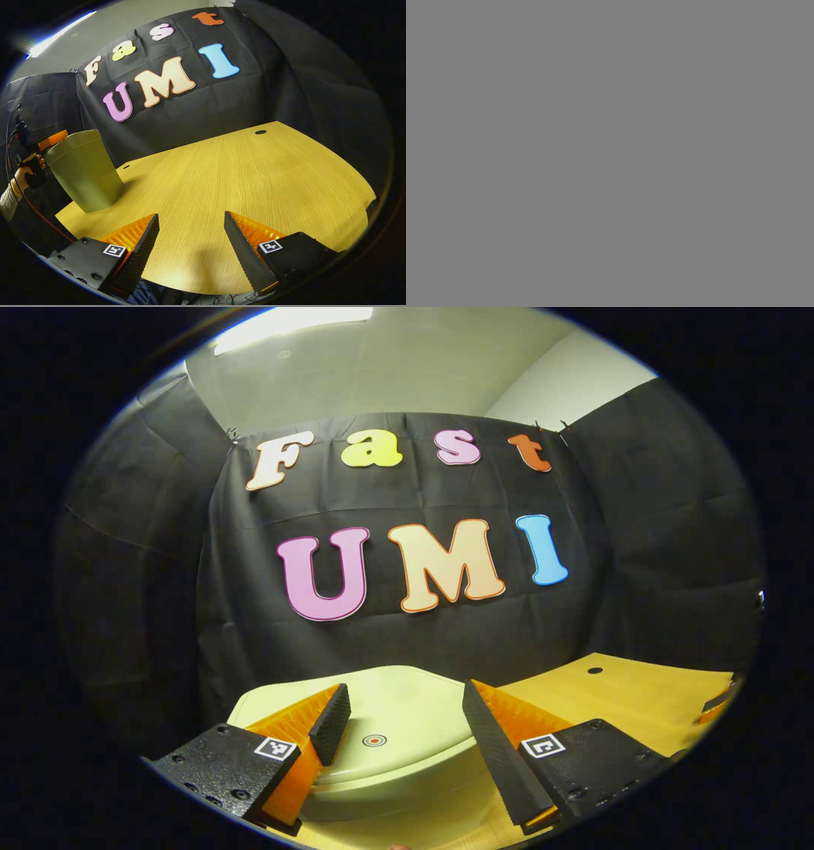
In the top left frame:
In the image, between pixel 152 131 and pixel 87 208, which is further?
pixel 152 131

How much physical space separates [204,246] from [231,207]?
0.305 feet

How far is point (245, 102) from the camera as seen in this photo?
0.708 metres

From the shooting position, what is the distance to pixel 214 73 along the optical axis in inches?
26.94

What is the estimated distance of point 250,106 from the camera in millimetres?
712

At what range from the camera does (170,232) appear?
7.77 inches

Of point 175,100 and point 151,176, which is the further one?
point 175,100

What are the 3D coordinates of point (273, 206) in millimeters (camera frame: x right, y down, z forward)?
(119, 96, 193)

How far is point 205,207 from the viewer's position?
0.799ft

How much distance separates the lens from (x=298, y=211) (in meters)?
0.161

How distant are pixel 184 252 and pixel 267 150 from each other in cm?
37.5

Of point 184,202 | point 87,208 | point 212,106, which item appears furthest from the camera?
point 212,106

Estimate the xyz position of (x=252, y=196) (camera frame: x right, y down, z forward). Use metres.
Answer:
(0.093, 0.089, 0.235)

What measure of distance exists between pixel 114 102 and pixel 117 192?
863 mm

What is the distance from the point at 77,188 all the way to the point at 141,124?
687 mm

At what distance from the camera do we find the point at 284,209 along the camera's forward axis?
178mm

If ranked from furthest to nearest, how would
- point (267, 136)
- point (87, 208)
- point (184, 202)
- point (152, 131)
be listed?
point (152, 131), point (267, 136), point (87, 208), point (184, 202)

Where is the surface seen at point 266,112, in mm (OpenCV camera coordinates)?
(363, -263, 710)

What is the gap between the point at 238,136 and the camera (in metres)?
0.659

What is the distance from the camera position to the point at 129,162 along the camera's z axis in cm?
100.8

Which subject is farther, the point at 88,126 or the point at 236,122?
the point at 88,126

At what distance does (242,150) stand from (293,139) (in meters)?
0.198
